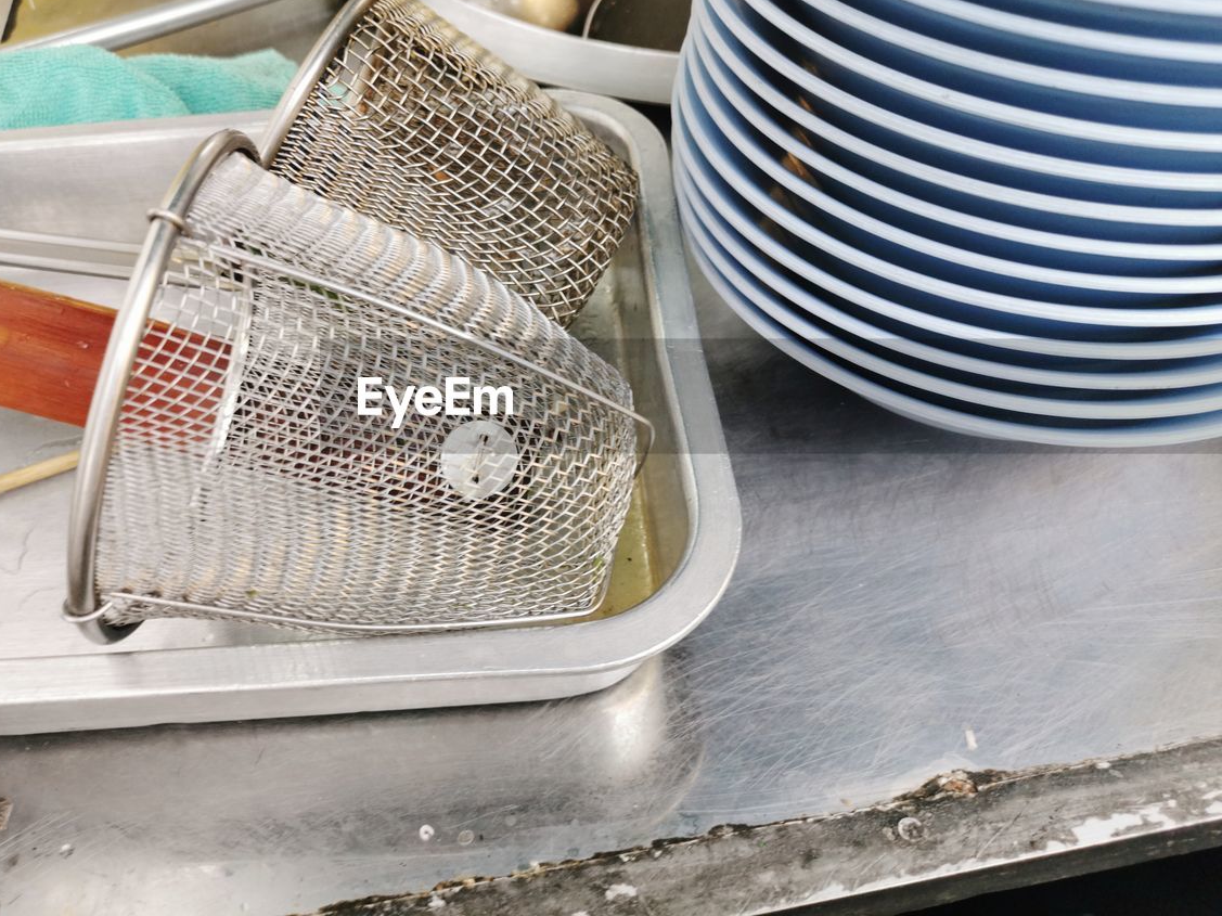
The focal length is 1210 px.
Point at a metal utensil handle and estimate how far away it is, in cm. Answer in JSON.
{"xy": [162, 14], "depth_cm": 48.9}
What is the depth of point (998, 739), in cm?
33.1
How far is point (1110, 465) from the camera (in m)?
0.381
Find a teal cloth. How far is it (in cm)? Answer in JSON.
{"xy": [91, 89], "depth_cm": 44.8}
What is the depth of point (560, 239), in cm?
39.8
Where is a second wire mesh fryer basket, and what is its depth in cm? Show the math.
Location: (296, 446)
Opposite edges: (101, 375), (626, 504)
Span in pixels = √((626 − 101)² + (504 − 375)²) = 541 px
Real span ≈ 14.1 cm
Depth = focal length × real span / span in pixels = 1210 × 14.1 / 541 = 31.5 cm
